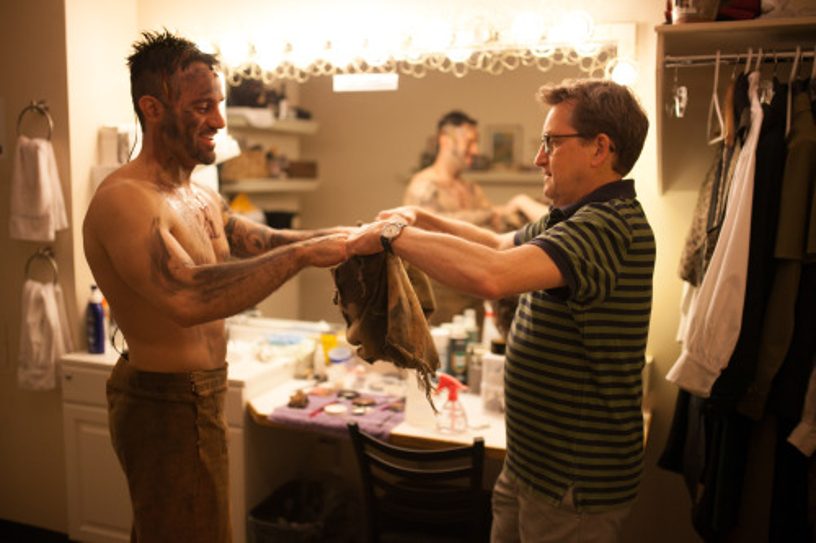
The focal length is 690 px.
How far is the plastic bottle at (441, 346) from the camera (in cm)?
275.0
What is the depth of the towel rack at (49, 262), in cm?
295.3
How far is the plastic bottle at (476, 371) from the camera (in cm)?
269.7
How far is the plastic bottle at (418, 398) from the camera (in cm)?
240.8
